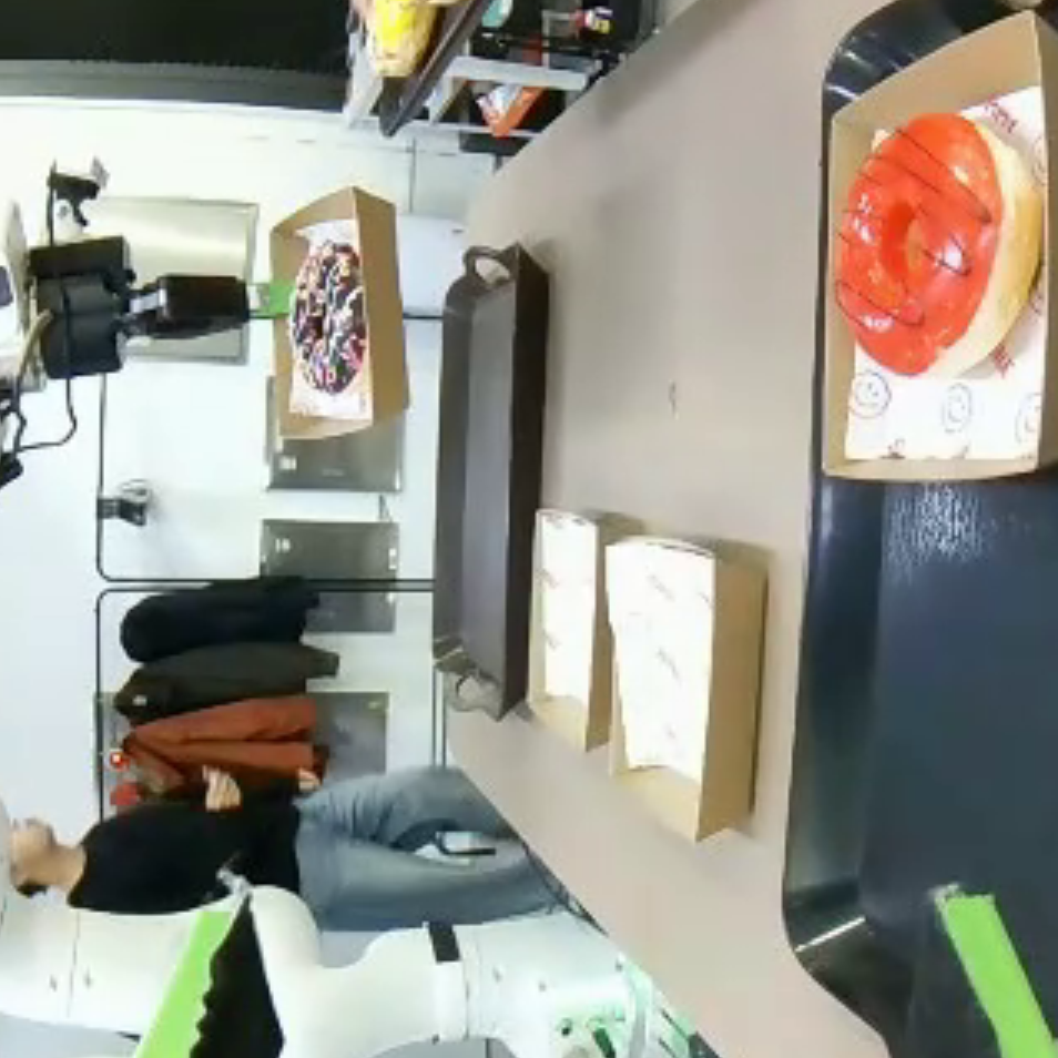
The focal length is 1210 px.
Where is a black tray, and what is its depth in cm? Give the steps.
Location: (477, 447)
Endpoints: (479, 709), (498, 254)
Span in pixels = √((498 − 479)² + (709 − 254)²) = 455 px
Actual span ≈ 40.8 cm
Distance = focal length × actual span / span in pixels = 1210 × 40.8 / 455 = 108.5 cm
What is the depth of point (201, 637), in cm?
404.9
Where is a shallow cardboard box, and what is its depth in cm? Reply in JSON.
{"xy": [1016, 51], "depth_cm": 34.0}
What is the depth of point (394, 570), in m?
4.432
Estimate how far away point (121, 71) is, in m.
3.907
